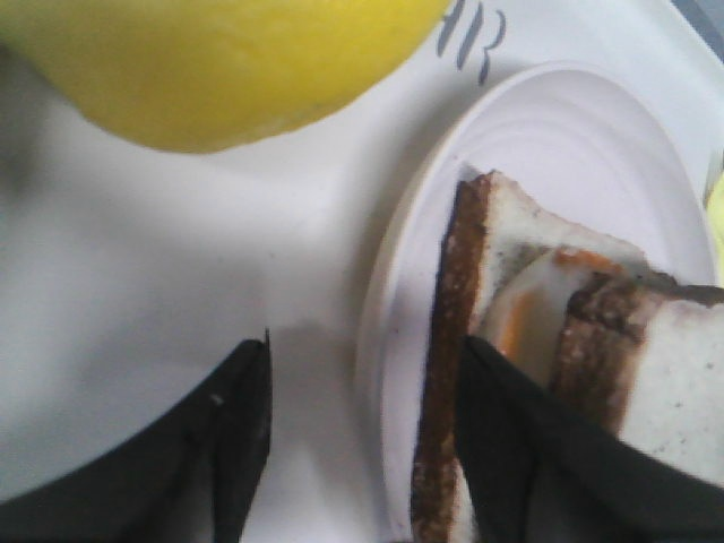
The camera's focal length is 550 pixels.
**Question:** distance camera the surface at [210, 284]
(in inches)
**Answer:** Approx. 5.2 in

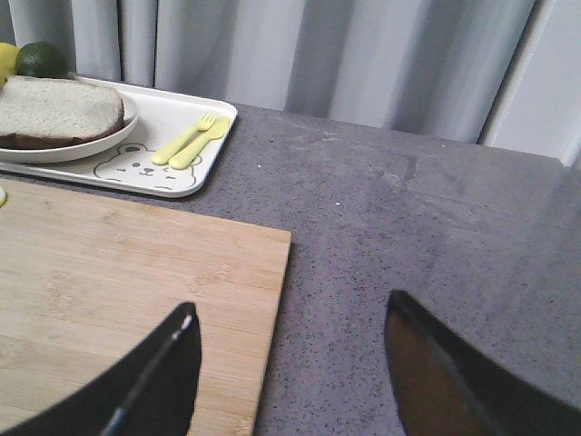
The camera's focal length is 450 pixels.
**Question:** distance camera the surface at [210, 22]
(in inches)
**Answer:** Approx. 28.0 in

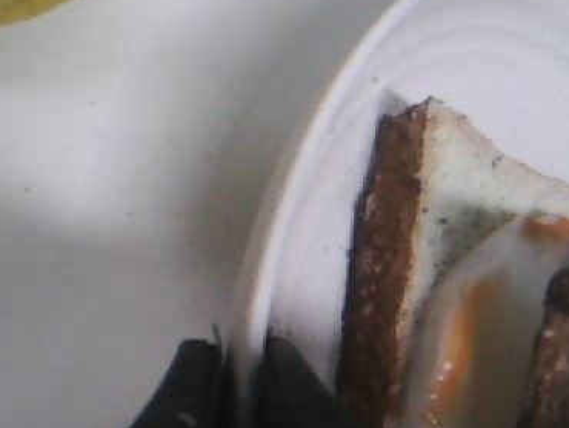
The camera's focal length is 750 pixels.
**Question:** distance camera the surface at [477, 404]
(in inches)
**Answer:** Approx. 5.6 in

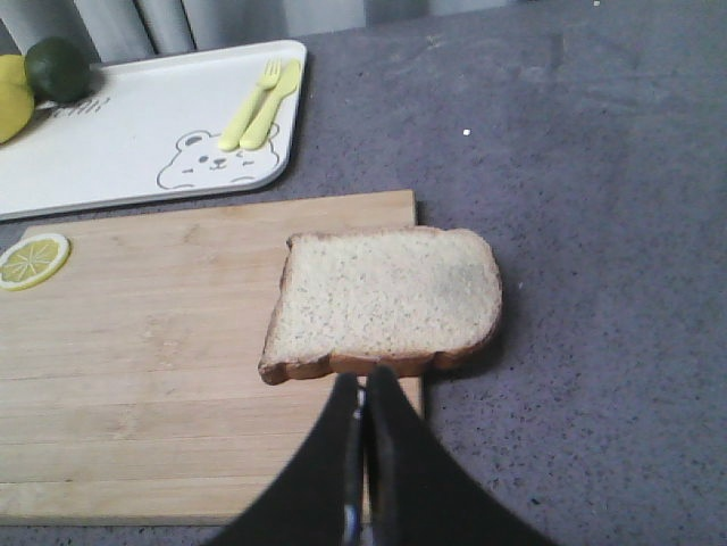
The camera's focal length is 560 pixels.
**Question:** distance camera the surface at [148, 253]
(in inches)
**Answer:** Approx. 16.7 in

